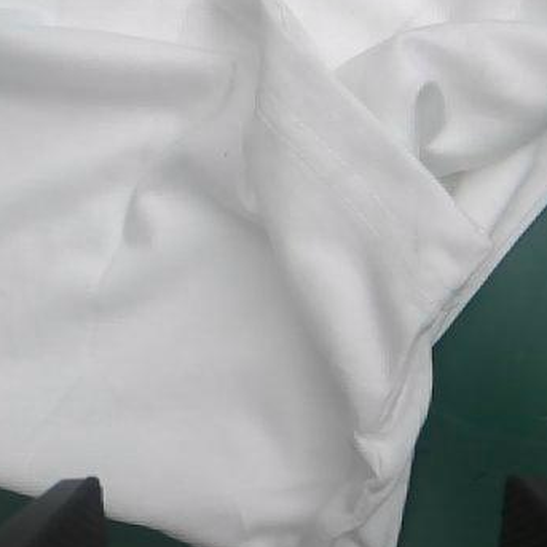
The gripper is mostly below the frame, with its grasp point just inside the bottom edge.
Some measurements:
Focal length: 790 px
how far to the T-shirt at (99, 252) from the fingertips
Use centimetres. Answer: 18.4 cm.
